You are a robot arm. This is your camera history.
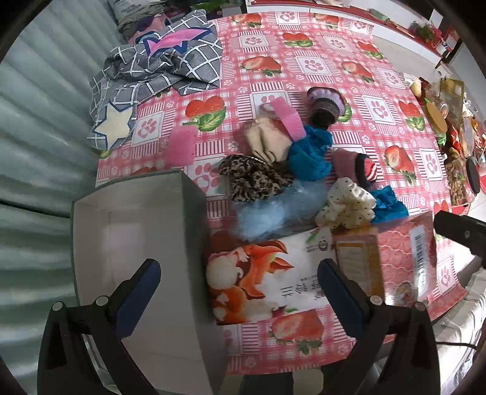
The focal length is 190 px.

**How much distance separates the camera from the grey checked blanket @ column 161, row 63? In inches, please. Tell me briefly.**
Depth: 10.8 inches.

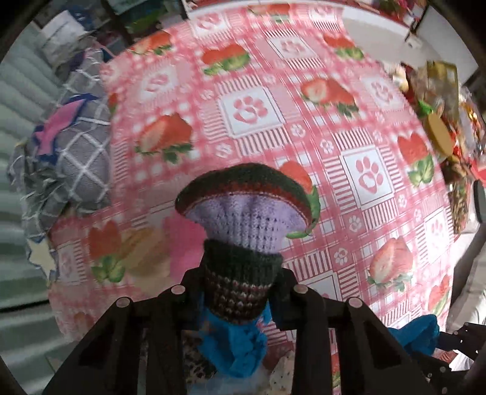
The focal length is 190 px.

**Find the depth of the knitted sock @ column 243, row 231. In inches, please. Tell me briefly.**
Maybe 3.1 inches.

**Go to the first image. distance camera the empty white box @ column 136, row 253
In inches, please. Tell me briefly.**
Maybe 10.8 inches.

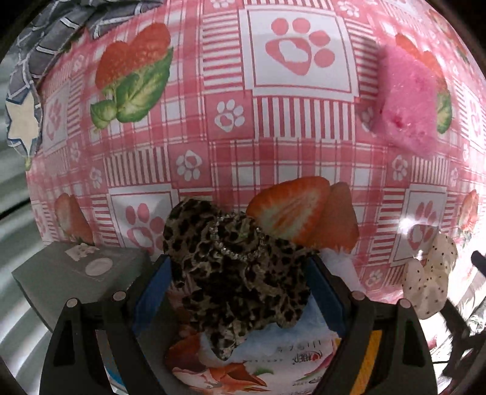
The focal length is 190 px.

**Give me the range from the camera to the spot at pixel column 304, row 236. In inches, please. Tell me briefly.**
Approximately 4.8 inches.

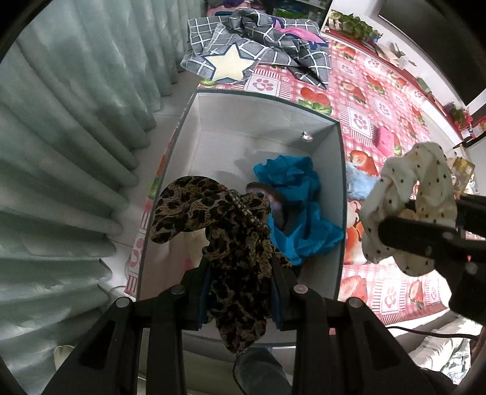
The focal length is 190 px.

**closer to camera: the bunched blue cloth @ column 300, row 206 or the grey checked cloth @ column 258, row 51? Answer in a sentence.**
It's the bunched blue cloth.

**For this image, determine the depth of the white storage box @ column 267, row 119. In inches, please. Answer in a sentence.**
The camera is 9.8 inches from the white storage box @ column 267, row 119.

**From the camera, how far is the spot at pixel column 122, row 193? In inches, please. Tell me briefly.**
32.0 inches from the camera.

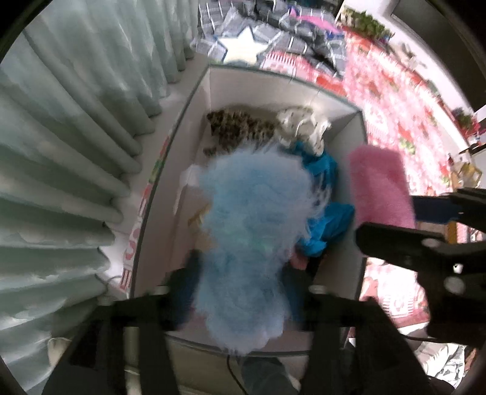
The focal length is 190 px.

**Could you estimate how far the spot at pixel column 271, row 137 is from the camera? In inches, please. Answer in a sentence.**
I'd say 9.2 inches.

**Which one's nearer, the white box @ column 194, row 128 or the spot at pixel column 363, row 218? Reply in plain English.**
The spot at pixel column 363, row 218, by the look of it.

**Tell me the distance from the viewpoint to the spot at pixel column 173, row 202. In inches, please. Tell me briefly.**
Approximately 7.8 inches.

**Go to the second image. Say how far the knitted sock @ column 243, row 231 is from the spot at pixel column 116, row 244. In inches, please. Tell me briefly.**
Roughly 8.3 inches in a straight line.

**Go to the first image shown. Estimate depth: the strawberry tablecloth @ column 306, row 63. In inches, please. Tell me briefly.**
Maybe 12.2 inches.

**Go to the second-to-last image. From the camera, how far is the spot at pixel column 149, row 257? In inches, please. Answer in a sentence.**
It's 6.6 inches away.

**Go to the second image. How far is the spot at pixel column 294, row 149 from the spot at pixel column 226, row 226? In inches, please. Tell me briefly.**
~6.3 inches

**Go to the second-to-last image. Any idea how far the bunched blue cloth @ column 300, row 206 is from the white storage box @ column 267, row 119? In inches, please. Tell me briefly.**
Roughly 5.3 inches in a straight line.

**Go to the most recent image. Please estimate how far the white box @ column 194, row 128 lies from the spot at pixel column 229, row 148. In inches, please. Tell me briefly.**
~1.9 inches

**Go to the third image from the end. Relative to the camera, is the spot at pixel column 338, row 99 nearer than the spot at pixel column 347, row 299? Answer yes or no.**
no

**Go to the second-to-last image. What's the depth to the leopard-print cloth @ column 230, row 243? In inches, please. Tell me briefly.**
3.8 inches or so.

